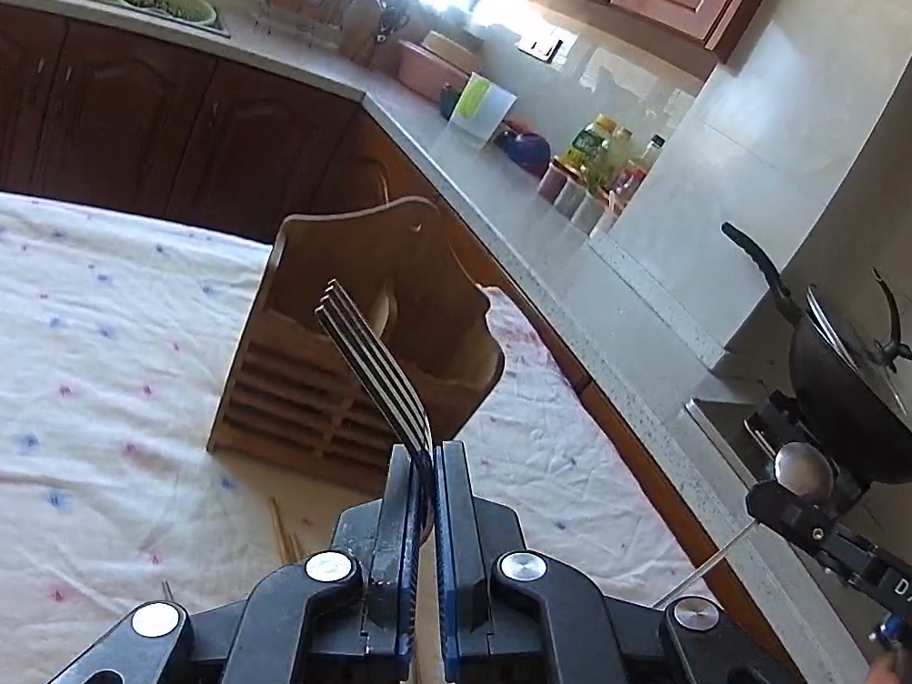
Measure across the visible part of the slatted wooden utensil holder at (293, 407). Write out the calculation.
Real span ≈ 19.1 cm
Edges: (332, 481), (419, 198)
Apparent span = √((419 − 332)² + (481 − 198)²) = 296 px
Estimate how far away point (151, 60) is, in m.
1.020
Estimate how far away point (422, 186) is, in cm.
101.7
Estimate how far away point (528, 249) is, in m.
0.839
